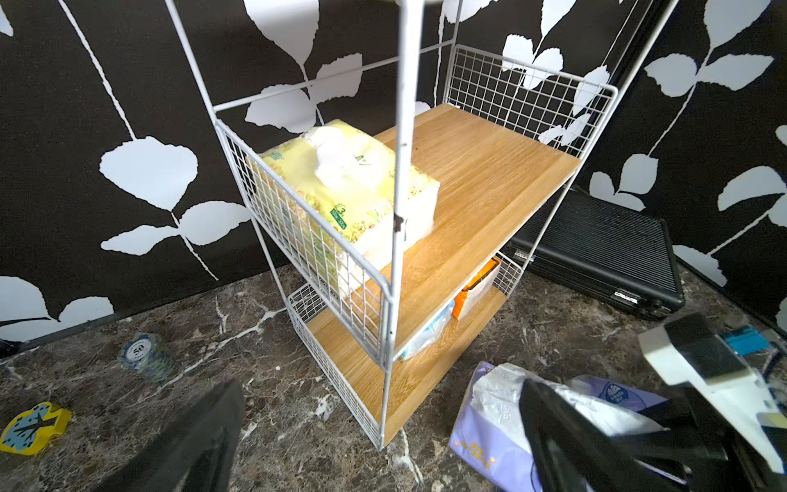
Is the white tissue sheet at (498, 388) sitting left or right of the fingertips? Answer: right
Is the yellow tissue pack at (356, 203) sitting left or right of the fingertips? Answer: left
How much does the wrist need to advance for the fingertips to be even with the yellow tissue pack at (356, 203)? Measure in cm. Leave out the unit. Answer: 10.4
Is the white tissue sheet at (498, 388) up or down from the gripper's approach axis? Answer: down
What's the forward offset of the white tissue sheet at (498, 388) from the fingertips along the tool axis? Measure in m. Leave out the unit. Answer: 0.131
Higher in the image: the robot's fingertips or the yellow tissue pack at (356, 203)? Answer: the yellow tissue pack at (356, 203)
